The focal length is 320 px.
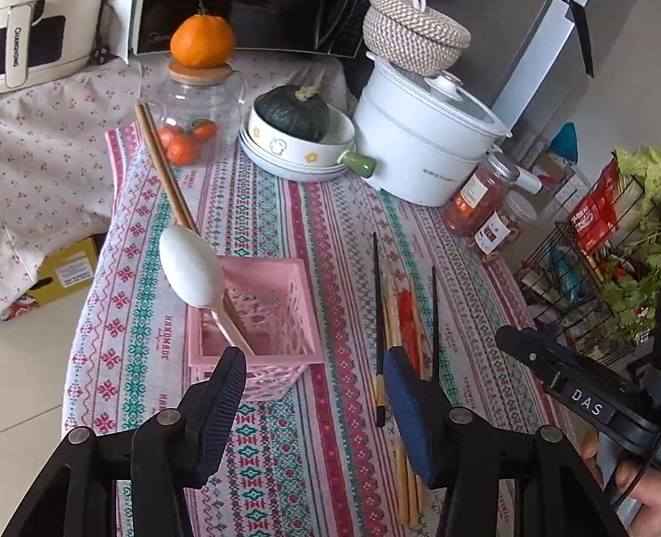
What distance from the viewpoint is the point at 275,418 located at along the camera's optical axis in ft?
0.797

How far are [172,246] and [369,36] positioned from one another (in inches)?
17.76

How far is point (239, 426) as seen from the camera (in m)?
0.228

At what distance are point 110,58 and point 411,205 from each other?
0.566 m

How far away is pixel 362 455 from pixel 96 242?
0.572 m

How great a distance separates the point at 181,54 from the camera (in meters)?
0.286

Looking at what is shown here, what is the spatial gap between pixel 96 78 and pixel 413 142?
49.1 cm

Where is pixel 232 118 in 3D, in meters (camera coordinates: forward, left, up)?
(0.412, 0.140, 0.218)

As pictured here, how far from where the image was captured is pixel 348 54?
0.569 metres

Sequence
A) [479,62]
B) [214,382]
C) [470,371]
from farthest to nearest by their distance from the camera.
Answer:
[479,62]
[470,371]
[214,382]

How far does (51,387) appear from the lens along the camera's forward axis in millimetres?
387

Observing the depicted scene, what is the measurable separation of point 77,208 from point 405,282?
23.09 inches

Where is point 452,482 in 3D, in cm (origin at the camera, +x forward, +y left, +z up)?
(5.7, -2.8, -4.8)

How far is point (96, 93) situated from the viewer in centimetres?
34.5

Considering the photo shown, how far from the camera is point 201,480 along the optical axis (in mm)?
65

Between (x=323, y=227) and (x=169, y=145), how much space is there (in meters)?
0.233

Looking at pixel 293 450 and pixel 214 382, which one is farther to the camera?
pixel 293 450

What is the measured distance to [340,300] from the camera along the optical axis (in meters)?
0.342

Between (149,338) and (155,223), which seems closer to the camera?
(149,338)

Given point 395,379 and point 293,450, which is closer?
point 395,379

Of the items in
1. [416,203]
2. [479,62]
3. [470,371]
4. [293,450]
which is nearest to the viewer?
[293,450]

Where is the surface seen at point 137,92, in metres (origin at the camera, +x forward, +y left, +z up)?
(0.395, 0.309, 0.289)

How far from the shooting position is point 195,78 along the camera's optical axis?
309 mm
